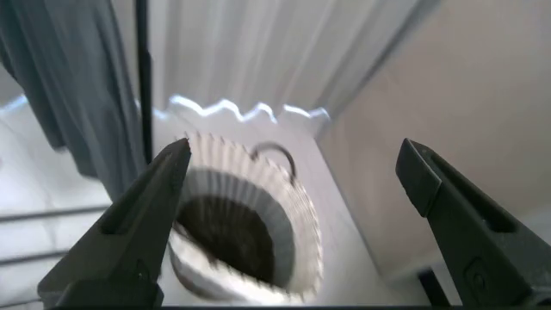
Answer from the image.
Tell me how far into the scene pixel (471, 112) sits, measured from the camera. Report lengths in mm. 927 mm
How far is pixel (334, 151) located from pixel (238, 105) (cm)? 59.0 cm
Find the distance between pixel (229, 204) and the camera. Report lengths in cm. 103.3 cm
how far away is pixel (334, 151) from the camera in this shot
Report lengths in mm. 1510 mm
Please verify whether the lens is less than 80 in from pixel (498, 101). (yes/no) yes
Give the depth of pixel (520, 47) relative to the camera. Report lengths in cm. 80.1 cm
